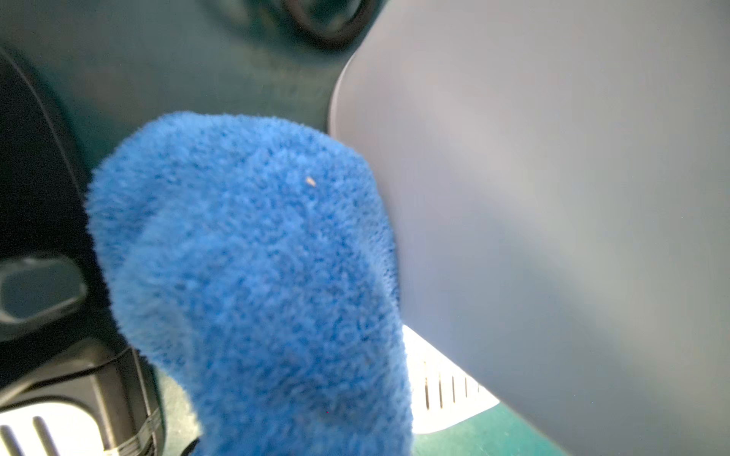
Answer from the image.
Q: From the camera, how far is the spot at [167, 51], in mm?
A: approximately 106 millimeters
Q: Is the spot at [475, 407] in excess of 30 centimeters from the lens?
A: no
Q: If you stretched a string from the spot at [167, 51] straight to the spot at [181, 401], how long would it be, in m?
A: approximately 0.151 meters
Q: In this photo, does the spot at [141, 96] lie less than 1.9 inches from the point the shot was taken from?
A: no
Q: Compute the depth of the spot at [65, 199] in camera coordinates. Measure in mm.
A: approximately 96 millimeters
